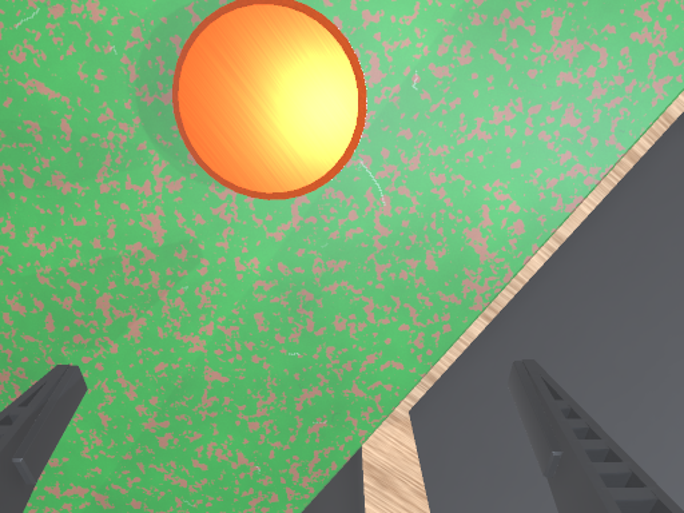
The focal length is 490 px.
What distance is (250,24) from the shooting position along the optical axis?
0.201m

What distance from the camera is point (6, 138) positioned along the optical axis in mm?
249

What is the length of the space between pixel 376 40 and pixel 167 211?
0.137 metres

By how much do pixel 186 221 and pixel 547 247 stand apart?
83.3 cm

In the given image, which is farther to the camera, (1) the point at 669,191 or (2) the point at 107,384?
(1) the point at 669,191

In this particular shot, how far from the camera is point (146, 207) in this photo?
0.259 m

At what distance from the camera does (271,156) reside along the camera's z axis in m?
0.217

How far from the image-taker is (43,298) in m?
0.274

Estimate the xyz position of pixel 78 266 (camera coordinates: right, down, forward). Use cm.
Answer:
(-14.4, 0.5, 26.8)

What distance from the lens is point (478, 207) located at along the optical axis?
25.8cm

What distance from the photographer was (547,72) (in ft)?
0.785

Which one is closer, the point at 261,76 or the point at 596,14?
the point at 261,76

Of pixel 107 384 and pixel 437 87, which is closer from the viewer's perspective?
pixel 437 87

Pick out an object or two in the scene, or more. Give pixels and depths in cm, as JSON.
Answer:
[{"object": "can", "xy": [269, 98], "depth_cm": 21.0}]

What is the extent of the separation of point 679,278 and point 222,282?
0.636 m

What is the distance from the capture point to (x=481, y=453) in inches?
30.23

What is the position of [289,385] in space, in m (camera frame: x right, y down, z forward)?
(-0.031, 0.076, 0.289)

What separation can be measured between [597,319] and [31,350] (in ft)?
2.356
